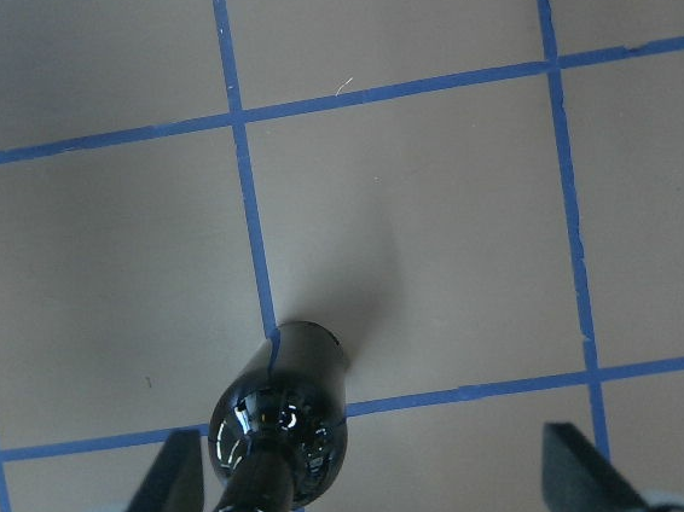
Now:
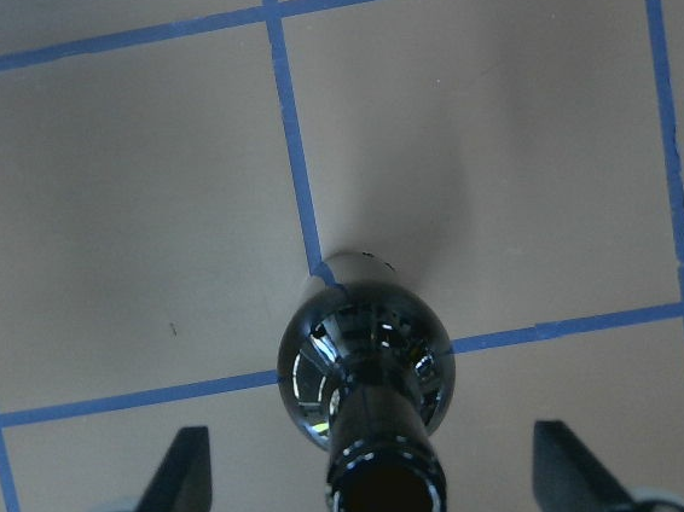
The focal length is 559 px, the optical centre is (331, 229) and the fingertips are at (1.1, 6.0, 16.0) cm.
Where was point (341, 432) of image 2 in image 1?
[224, 495]
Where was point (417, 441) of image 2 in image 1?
[270, 509]
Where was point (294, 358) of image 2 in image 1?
[219, 425]
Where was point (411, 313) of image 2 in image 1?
[313, 396]
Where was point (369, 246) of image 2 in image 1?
[315, 316]
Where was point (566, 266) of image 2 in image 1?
[485, 337]
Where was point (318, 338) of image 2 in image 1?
[240, 411]
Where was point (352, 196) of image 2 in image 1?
[302, 273]
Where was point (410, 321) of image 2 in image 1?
[311, 403]
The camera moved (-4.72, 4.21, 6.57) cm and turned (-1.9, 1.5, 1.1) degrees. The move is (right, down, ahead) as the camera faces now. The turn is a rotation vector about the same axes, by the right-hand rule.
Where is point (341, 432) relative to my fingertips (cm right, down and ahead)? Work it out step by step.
Match in image 1: (224, 495)
Lens distortion: small
Without the rotation = (224, 495) rotated by (1.9, -1.5, -1.1) degrees = (215, 476)
Shift in x = 215 - 341 = -126 px
Pixels from centre = 215 - 331 = -116 px
Depth = (focal length * move right - pixels from centre * move ahead) / shift = (559 * (-4.72) - (-116) * 6.57) / (-126) = (-2638.48 - (-762.12)) / (-126) = -1876.36 / (-126) = 14.9 cm
Right of the camera = (x - centre x) * depth / focal length = (341 - 331) * 14.9 / 559 = 0.3 cm
Down from the camera = (y - centre y) * depth / focal length = (432 - 229) * 14.9 / 559 = 5.4 cm
Offset = (right, down, depth) - fingertips = (0.3, 5.4, 14.9) - (1.1, 6.0, 16.0) = (-0.8, -0.6, -1.1) cm
Between the fingers? yes
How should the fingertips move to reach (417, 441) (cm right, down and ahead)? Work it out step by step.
Match in image 1: (270, 509)
Lens distortion: small
Without the rotation = (270, 509) rotated by (1.9, -1.5, -1.1) degrees = (261, 488)
Shift in x = 261 - 417 = -156 px
Pixels from centre = 261 - 331 = -70 px
Depth = (focal length * move right - pixels from centre * move ahead) / shift = (559 * (-4.72) - (-70) * 6.57) / (-156) = (-2638.48 - (-459.9)) / (-156) = -2178.58 / (-156) = 14.0 cm
Right of the camera = (x - centre x) * depth / focal length = (417 - 331) * 14.0 / 559 = 2.2 cm
Down from the camera = (y - centre y) * depth / focal length = (441 - 229) * 14.0 / 559 = 5.3 cm
Offset = (right, down, depth) - fingertips = (2.2, 5.3, 14.0) - (1.1, 6.0, 16.0) = (1.1, -0.7, -2.0) cm
Between the fingers? yes
